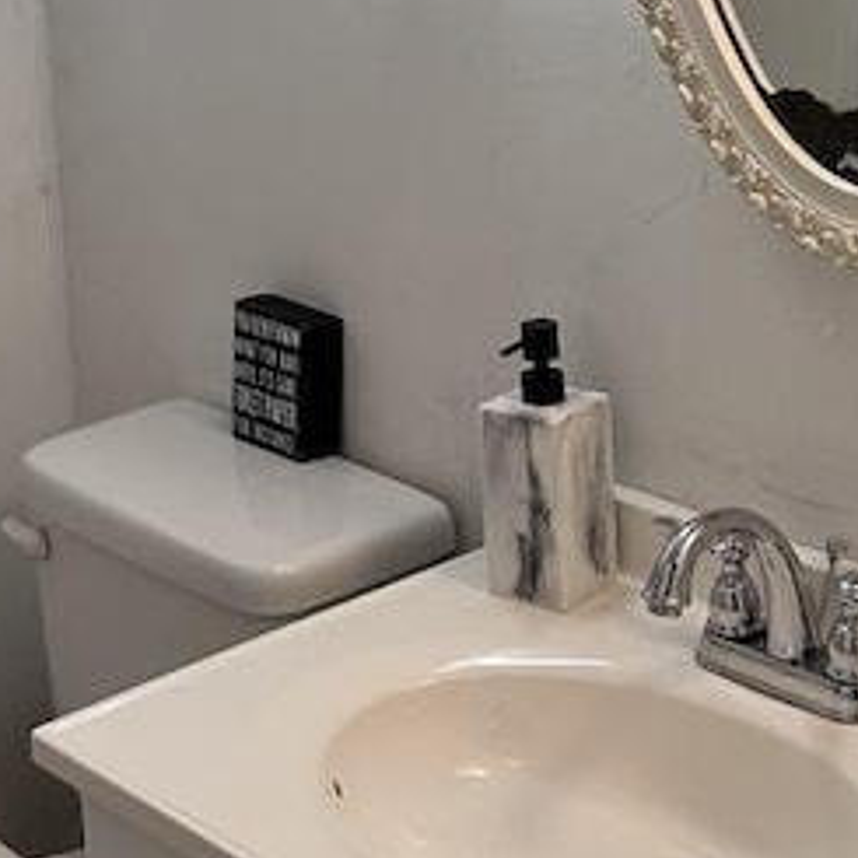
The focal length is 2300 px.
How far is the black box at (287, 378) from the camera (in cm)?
203.3
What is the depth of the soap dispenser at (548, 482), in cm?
171.1
